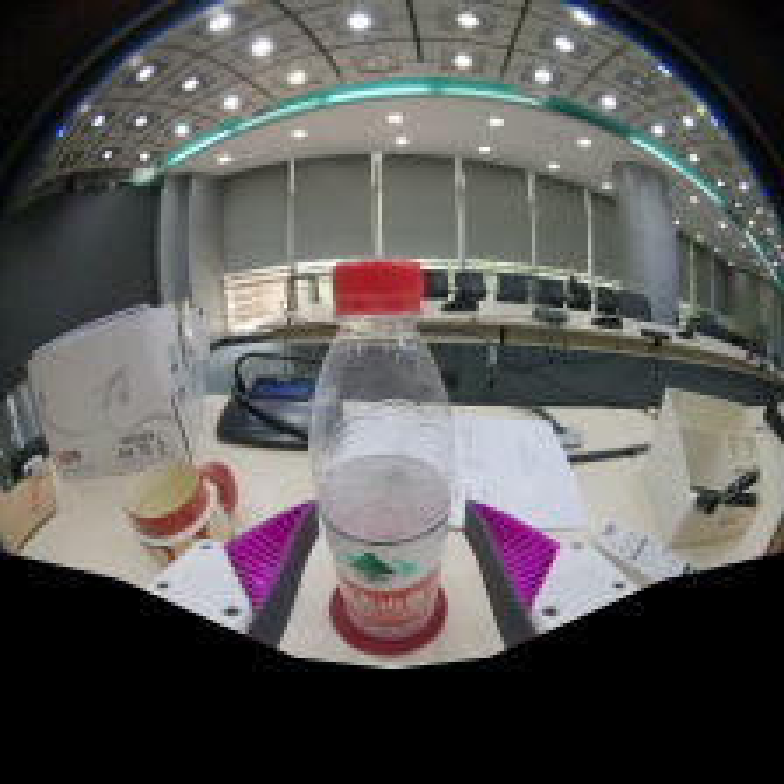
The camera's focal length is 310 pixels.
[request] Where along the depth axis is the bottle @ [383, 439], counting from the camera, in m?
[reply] 0.103 m
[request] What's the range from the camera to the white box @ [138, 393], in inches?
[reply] 11.3 in
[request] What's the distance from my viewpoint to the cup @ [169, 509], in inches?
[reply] 6.3 in
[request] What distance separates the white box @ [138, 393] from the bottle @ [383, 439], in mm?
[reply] 375 mm
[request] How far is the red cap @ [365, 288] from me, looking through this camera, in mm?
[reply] 94 mm
